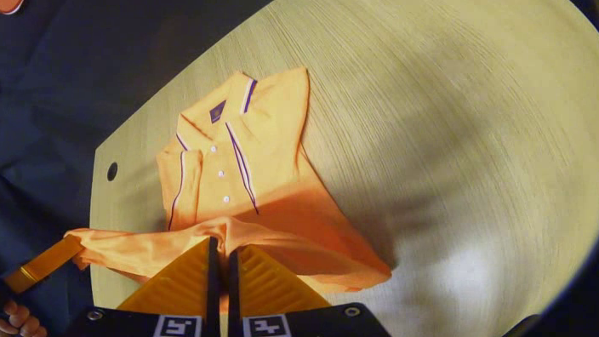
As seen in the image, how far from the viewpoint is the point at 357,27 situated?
1.034ft

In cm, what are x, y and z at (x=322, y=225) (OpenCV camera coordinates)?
(2.4, 6.2, 26.4)

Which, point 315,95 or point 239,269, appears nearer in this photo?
point 239,269

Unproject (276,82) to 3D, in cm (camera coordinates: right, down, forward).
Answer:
(-2.6, -12.6, 34.3)

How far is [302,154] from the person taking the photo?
11.70 inches

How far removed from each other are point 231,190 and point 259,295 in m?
0.244

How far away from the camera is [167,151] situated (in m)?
0.412

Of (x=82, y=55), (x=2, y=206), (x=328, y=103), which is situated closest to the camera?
(x=328, y=103)

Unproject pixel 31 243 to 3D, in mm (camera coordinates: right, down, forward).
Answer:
(-796, 333, 528)

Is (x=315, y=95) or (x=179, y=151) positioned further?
(x=179, y=151)

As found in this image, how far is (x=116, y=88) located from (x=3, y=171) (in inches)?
22.50

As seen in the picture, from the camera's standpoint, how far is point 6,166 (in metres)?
0.482

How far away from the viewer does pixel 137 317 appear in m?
0.065

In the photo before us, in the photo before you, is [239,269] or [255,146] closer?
[239,269]

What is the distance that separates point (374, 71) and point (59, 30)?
0.500 metres

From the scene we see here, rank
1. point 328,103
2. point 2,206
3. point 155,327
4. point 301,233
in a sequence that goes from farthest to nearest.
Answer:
point 2,206 → point 328,103 → point 301,233 → point 155,327

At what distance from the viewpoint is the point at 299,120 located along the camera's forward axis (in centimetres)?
30.8

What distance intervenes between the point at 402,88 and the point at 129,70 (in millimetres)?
503

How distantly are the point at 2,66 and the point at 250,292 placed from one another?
62.6 centimetres

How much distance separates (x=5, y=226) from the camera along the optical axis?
1.483ft

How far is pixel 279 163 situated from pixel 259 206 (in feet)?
0.190

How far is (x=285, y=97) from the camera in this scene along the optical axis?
32.6cm

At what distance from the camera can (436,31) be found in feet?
0.840
